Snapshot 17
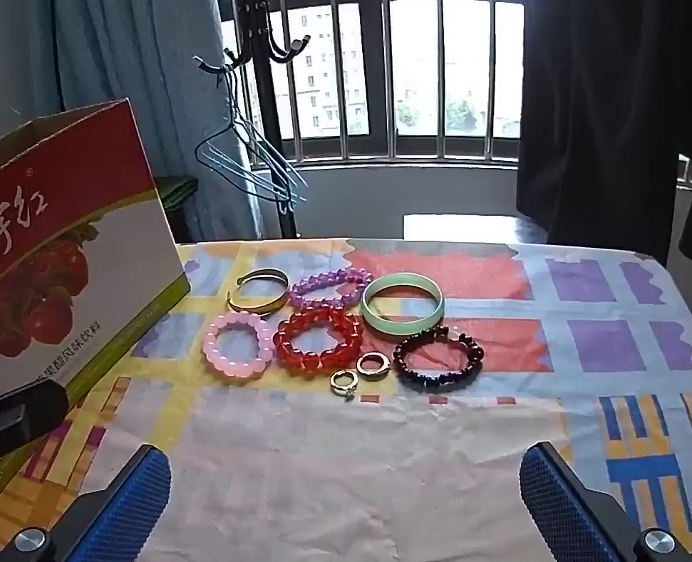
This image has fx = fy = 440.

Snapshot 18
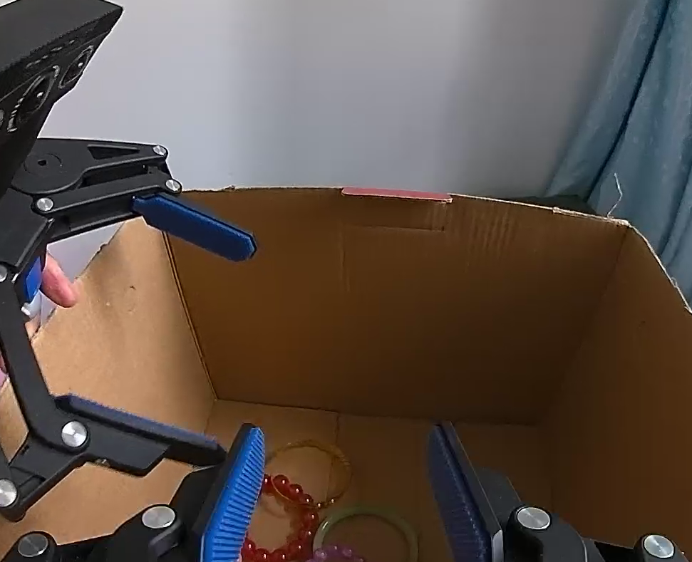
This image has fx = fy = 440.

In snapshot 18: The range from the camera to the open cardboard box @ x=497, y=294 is 279 mm.
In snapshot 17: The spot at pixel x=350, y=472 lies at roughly 266 mm from the camera.
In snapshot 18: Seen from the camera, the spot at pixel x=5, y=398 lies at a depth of 124 mm.
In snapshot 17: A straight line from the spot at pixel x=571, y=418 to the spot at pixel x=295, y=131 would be 1056 mm long.
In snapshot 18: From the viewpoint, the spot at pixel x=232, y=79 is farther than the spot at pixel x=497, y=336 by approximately 393 mm.
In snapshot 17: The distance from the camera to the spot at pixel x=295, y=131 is 1152 mm.
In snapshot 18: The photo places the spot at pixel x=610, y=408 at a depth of 234 mm.
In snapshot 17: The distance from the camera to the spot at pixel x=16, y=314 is 266 mm.
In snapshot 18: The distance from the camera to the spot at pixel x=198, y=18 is 606 mm.
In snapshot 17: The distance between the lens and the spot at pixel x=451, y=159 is 1093 mm.
